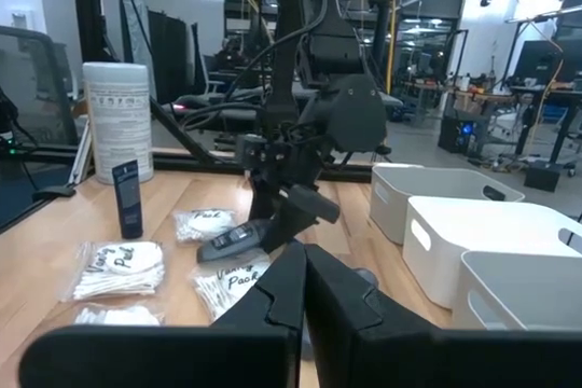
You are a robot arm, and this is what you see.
**Question:** Test item: indicate whether the white packet at (x=224, y=283) is located left or right of the gripper.
**Answer:** Left.

**Question:** How far in front of the tool tip does the white packet at (x=224, y=283) sit along the gripper's pointing direction, ignoring sideways offset?
**Answer:** 8.1 inches.

**Question:** To line the tool tip up with the white packet at (x=224, y=283), do you move up or down in the image?
**Answer:** Down.

